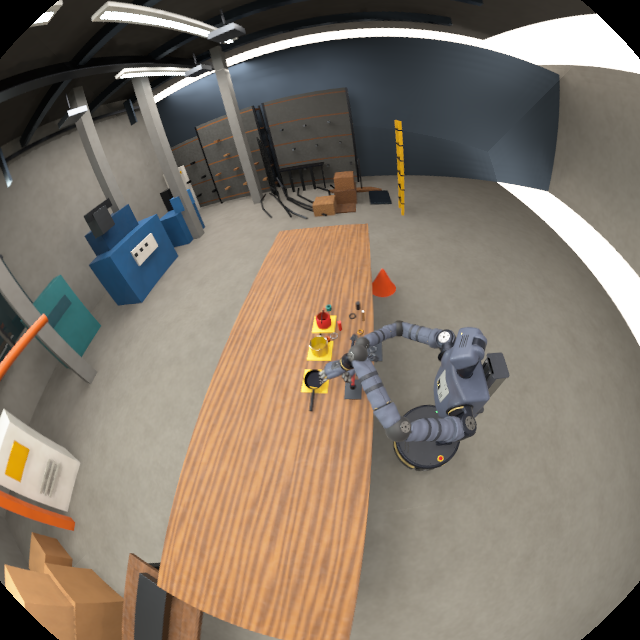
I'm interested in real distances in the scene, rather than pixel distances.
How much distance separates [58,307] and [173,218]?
3.395 m

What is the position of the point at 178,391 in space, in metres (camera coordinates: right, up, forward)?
(-1.705, -0.861, 2.583)

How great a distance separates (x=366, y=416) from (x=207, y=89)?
929.4 cm

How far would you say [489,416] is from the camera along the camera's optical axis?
5.959ft

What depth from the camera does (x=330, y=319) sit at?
1.732 meters

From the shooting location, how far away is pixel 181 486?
3.575ft

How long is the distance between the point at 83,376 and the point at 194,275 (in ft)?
9.318

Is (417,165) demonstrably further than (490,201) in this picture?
Yes

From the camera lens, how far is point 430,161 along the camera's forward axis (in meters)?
6.096

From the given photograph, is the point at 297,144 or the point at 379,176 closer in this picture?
the point at 297,144

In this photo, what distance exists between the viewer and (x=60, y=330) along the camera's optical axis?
2899 mm

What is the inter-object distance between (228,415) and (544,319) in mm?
3701

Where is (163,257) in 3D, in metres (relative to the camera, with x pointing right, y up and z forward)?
(-3.484, 1.391, 4.670)

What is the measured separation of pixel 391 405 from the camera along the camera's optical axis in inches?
31.00

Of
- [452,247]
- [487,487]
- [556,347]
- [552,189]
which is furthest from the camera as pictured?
[552,189]

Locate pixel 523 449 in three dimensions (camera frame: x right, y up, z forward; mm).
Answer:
(1841, -1172, 1500)

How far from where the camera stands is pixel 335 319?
5.890 ft

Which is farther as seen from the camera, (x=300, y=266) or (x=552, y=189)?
(x=552, y=189)

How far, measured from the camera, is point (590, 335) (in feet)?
6.436

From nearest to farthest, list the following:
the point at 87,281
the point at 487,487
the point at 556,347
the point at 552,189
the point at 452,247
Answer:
the point at 487,487, the point at 556,347, the point at 452,247, the point at 87,281, the point at 552,189

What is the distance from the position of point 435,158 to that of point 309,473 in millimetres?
8376

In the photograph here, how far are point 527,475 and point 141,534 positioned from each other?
3734 mm

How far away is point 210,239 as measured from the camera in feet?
17.669
